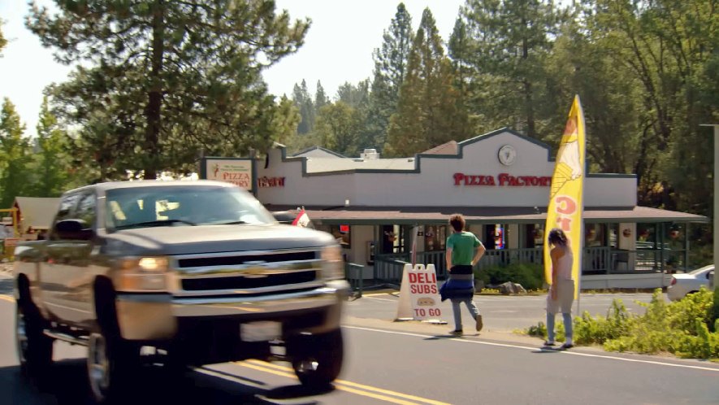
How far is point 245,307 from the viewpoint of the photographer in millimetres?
6559

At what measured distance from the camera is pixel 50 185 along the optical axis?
2291 inches

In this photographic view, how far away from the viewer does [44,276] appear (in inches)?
344

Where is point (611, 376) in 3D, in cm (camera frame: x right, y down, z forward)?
(261, 180, 869)

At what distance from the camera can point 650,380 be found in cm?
846

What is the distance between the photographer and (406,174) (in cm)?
3256

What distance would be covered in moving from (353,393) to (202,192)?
2.41 metres

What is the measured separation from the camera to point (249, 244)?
6.68 meters

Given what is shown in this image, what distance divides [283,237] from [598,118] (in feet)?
158

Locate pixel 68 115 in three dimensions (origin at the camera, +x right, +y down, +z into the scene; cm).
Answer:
(-1191, -358, 3438)

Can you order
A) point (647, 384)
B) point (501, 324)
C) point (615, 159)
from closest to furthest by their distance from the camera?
point (647, 384), point (501, 324), point (615, 159)

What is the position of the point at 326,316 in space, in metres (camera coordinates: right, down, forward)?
(-0.28, 0.96, 7.04)

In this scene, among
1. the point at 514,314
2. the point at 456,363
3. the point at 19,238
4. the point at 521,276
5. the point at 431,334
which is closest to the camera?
the point at 456,363

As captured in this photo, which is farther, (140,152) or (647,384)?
(140,152)

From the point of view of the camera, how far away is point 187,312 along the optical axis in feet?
20.8

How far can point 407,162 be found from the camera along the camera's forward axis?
38.0 metres

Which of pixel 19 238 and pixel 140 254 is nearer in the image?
pixel 140 254

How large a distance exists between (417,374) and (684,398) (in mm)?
2685

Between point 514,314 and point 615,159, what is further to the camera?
point 615,159

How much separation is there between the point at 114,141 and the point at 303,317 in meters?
29.1

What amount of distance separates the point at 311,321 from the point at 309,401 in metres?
1.01

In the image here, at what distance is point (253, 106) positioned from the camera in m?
34.8

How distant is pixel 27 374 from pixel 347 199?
22.8 m
